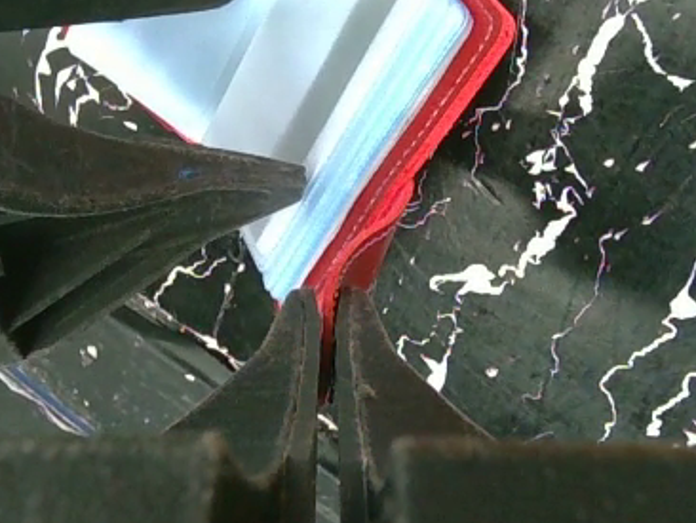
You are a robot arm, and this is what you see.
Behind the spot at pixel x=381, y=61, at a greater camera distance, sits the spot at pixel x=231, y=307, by 99 mm.
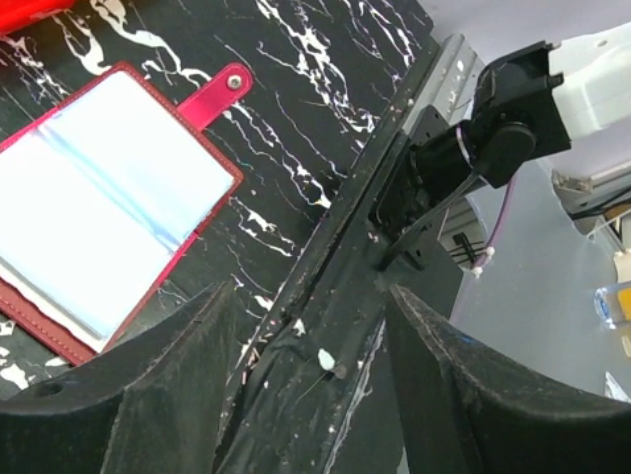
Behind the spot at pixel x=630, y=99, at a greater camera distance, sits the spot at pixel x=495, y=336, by 133 mm.
